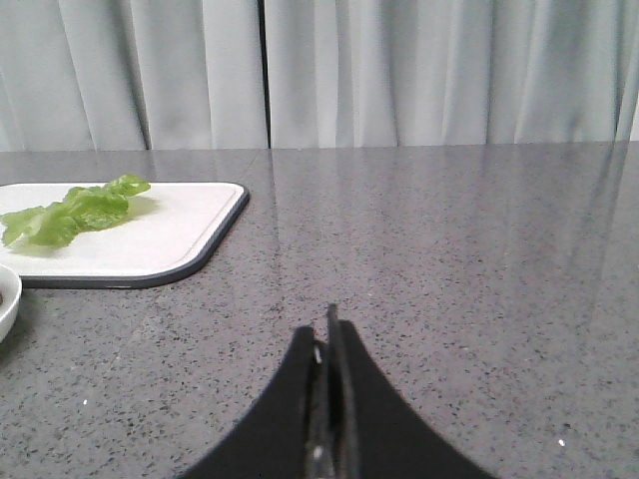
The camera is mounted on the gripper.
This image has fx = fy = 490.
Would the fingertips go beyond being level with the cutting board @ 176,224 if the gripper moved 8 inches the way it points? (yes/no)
No
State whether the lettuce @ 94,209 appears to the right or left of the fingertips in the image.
left
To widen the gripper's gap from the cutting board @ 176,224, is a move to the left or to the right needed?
right
